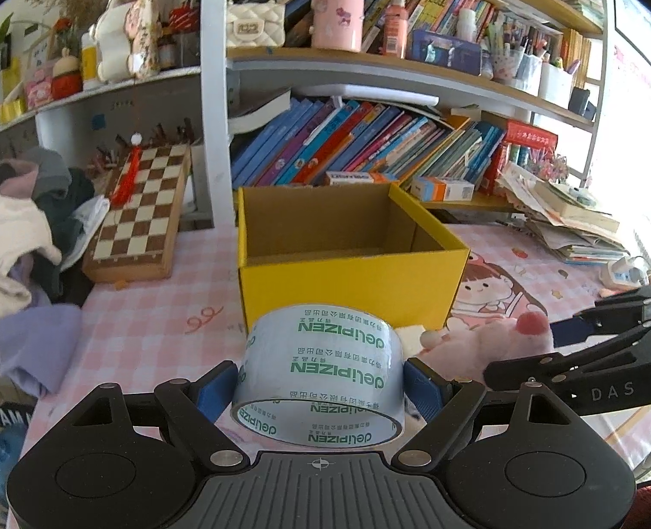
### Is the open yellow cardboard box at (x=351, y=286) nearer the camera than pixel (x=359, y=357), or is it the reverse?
pixel (x=359, y=357)

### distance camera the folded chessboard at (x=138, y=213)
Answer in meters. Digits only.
0.45

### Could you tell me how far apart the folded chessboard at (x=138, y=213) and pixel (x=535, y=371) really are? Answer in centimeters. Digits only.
53

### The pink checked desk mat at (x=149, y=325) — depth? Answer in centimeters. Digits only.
36

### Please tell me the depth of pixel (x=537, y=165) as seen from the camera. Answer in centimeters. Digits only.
70

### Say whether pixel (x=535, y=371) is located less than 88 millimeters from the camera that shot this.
no

